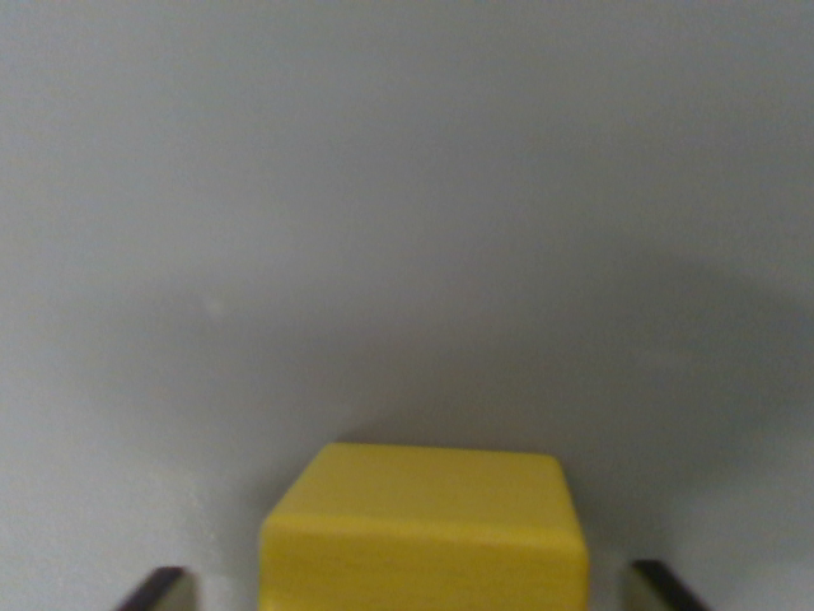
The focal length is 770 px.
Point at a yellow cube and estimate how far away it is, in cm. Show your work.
Position in the image: (383, 527)
Endpoints: (263, 526), (579, 526)
Size in pixels = 579 - 263 = 316 px
Actual size: about 4.4 cm
Depth = focal length * actual size / size in pixels = 770 * 4.4 / 316 = 10.7 cm
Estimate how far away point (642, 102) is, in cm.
14.1
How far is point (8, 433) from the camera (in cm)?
15.7
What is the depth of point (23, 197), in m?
0.153
